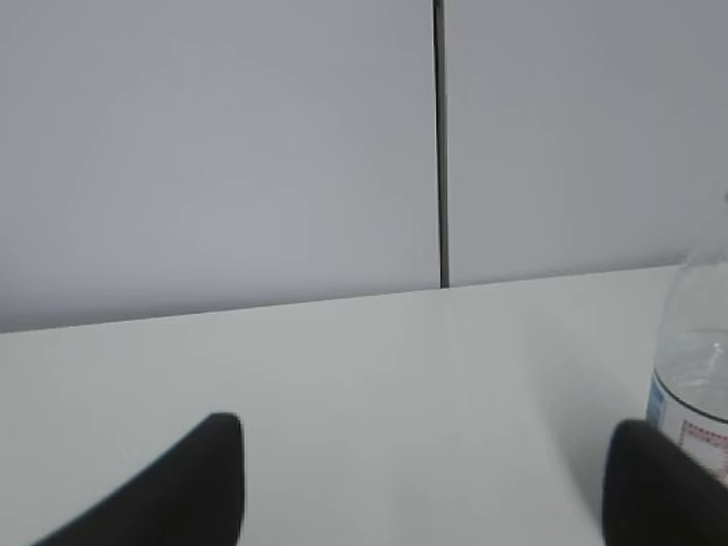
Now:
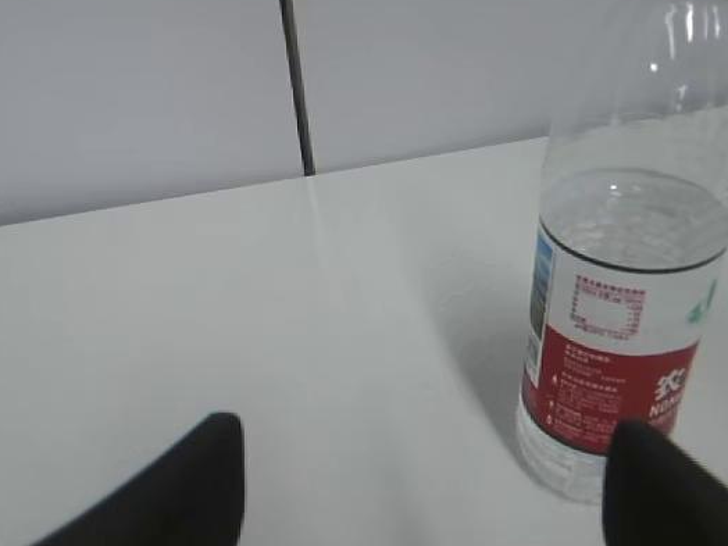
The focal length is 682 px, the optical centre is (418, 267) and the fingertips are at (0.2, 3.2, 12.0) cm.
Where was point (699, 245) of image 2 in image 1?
out of view
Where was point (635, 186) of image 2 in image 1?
out of view
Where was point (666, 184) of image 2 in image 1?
out of view
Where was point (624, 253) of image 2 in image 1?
[724, 406]
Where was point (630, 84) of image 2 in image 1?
out of view
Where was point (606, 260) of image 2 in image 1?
[708, 411]
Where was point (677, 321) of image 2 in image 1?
out of view
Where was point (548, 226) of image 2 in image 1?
[661, 376]
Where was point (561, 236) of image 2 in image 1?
[672, 387]
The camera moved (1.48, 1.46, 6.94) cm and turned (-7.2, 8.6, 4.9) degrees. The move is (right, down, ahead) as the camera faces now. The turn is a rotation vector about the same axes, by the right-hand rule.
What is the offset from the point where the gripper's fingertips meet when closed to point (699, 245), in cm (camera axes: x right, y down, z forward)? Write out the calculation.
In image 1: out of view, so can't triangulate
Depth by eye ≈ 20.6 cm
Right of the camera = (x − centre x) × depth / focal length = (699 − 418) × 20.6 / 682 = 8.5 cm
Down from the camera = (y − centre y) × depth / focal length = (245 − 267) × 20.6 / 682 = -0.7 cm
From the fingertips = (right, down, depth) − fingertips = (8.5, -0.7, 20.6) − (0.2, 3.2, 12.0) = (8.3, -3.9, 8.6) cm
Between the fingers? no
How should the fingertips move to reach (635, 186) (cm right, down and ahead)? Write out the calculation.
In image 1: out of view, so can't triangulate
Depth by eye ≈ 20.2 cm
Right of the camera = (x − centre x) × depth / focal length = (635 − 418) × 20.2 / 682 = 6.4 cm
Down from the camera = (y − centre y) × depth / focal length = (186 − 267) × 20.2 / 682 = -2.4 cm
From the fingertips = (right, down, depth) − fingertips = (6.4, -2.4, 20.2) − (0.2, 3.2, 12.0) = (6.2, -5.6, 8.2) cm
Between the fingers? no
